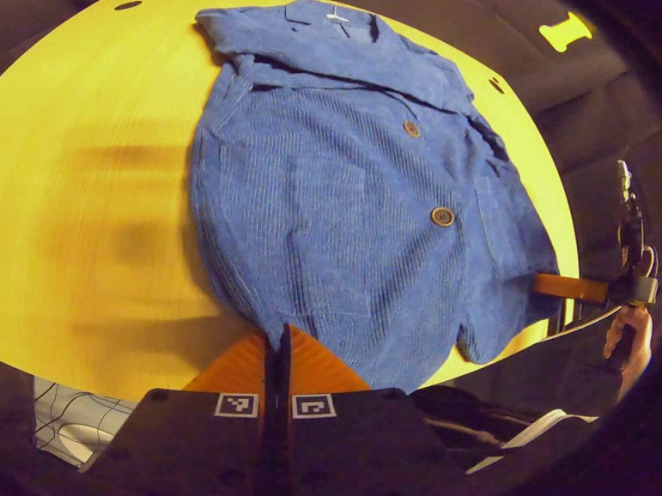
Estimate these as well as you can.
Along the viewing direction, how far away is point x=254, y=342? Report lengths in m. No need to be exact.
About 0.13 m.

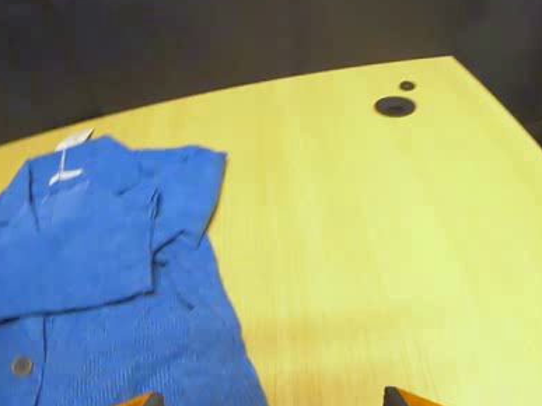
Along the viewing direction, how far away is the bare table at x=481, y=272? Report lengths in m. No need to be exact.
About 0.32 m.

